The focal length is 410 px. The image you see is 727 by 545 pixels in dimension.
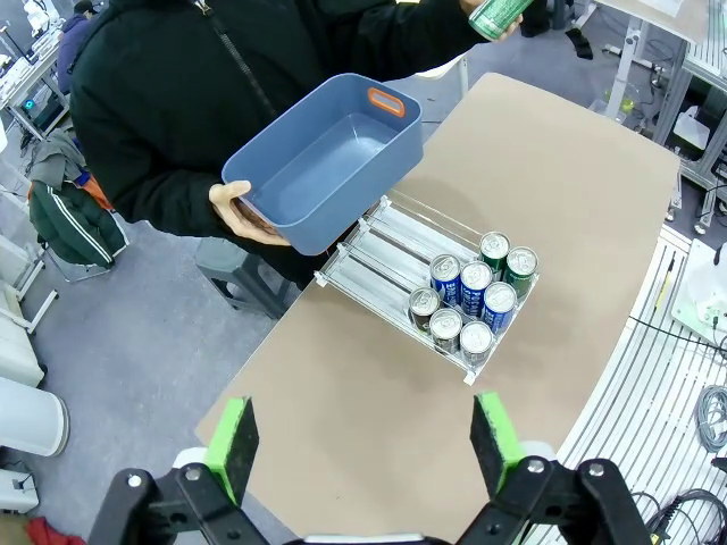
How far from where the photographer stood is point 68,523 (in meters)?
1.53

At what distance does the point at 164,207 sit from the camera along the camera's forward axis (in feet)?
2.12

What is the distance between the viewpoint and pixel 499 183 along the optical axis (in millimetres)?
867

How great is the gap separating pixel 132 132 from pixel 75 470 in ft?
6.95

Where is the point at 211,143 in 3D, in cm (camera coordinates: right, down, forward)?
(-26.9, -23.0, 65.7)

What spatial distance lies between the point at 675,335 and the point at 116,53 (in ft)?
4.11

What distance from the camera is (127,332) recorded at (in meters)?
1.99

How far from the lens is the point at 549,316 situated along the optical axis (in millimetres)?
726

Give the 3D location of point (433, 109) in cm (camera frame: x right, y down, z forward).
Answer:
(39.0, -94.7, 218.7)

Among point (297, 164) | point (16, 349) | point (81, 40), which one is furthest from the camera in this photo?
point (81, 40)

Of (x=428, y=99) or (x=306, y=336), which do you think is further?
(x=428, y=99)

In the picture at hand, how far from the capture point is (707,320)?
2.377 ft

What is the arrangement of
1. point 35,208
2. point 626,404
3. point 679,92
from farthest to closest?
point 35,208 → point 679,92 → point 626,404

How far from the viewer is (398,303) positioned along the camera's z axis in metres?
0.80

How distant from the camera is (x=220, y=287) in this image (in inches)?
69.72

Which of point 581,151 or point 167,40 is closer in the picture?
point 167,40

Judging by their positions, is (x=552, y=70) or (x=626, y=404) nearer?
(x=626, y=404)

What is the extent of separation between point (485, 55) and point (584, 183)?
194.2 cm

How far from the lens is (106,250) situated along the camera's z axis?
1.98 meters

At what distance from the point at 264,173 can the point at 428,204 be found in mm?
382

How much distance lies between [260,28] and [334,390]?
0.67 m

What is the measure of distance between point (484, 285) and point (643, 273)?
39.8cm

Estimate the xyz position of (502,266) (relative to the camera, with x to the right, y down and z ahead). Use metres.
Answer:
(0.235, -0.015, 0.670)
